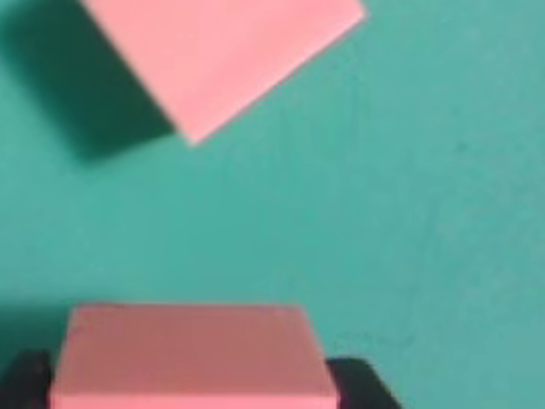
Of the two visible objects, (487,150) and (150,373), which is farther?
(487,150)

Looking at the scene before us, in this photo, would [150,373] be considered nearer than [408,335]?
Yes

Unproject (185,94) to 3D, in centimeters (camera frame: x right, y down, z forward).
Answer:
(-1.2, -1.6, 14.0)

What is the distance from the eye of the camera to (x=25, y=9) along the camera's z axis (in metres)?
0.17

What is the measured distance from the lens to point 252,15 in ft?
0.45

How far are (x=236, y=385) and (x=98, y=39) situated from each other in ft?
0.27

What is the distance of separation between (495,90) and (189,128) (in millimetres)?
55

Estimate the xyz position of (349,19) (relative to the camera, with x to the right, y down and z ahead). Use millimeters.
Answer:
(11, -25, 136)

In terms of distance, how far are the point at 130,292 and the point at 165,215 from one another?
1.6 centimetres

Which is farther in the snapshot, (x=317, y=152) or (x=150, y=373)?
(x=317, y=152)

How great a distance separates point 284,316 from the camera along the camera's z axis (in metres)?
0.13

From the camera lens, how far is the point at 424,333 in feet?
0.58

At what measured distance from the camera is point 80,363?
11.2cm

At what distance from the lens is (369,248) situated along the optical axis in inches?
6.86

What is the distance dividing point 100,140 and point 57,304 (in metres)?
0.03

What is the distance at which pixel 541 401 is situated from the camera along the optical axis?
0.18m

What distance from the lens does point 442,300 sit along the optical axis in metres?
0.18

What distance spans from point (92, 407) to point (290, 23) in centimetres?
6.1

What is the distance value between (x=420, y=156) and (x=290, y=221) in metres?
0.03

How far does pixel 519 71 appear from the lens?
0.543ft

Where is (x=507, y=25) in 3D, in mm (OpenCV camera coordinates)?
(38, -29, 164)
